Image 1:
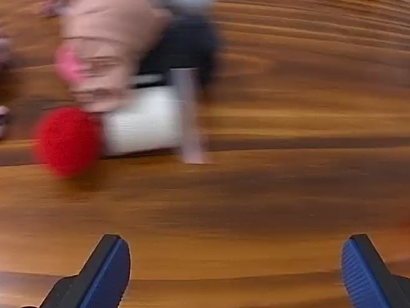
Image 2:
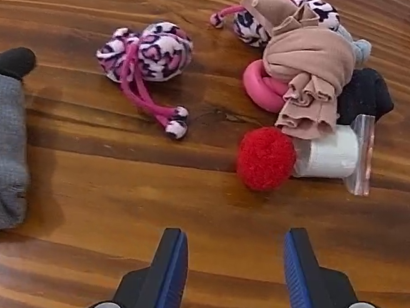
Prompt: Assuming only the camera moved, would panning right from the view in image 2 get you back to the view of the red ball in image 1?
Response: yes

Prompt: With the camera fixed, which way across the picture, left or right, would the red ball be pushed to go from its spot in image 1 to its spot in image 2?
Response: right

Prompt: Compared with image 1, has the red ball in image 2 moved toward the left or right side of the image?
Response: right

